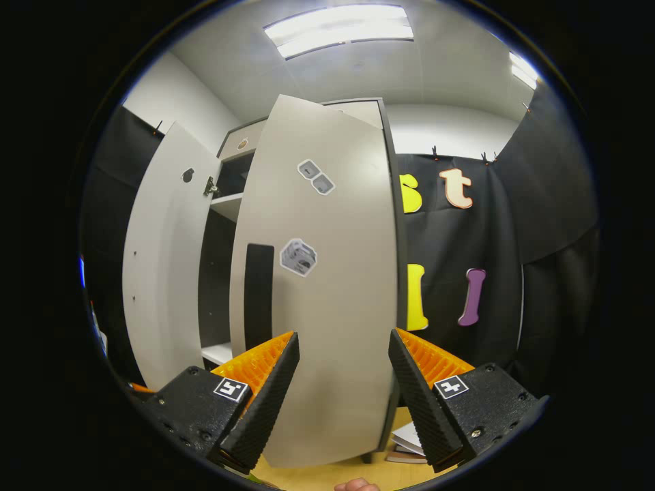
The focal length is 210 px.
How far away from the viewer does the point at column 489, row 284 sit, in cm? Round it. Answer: 68 cm
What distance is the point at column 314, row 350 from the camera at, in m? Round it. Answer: 0.26 m
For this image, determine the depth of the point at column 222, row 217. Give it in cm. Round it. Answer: 64 cm
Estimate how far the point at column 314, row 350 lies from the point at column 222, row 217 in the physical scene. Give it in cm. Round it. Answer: 58 cm
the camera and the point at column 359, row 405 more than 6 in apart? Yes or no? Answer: Yes
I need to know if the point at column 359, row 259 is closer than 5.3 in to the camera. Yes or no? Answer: No
